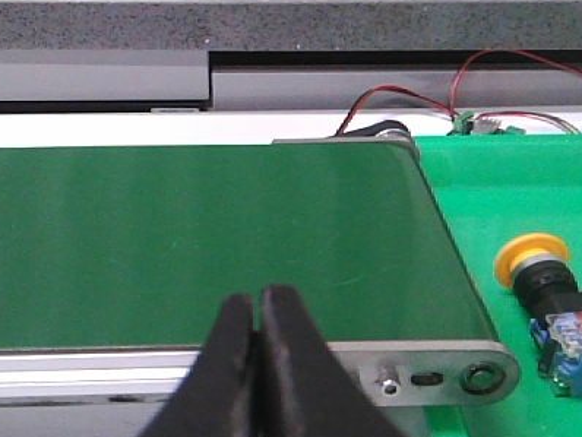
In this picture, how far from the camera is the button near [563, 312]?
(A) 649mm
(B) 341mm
(B)
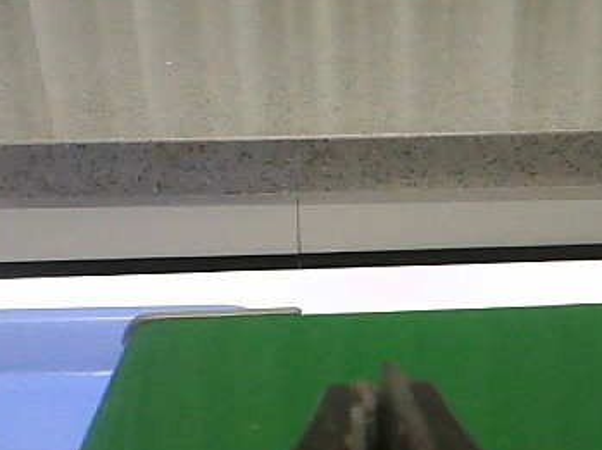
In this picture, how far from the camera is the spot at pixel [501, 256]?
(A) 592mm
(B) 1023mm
(A)
